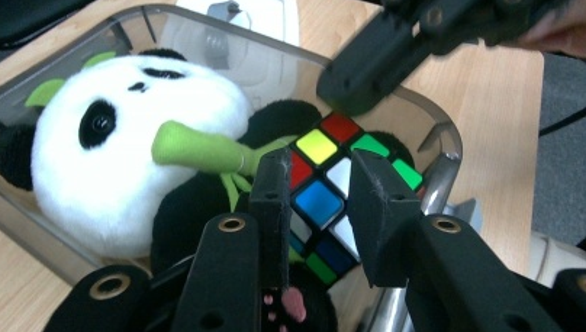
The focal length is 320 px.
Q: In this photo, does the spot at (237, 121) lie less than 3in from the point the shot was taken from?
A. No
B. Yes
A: A
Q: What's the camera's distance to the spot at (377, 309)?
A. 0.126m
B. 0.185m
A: A
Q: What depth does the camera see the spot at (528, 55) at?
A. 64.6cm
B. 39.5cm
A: B
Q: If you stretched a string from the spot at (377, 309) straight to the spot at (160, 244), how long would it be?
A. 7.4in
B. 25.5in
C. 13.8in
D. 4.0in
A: D
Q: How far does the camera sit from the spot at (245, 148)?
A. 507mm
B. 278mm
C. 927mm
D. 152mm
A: D
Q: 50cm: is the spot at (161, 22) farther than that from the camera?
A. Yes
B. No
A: B
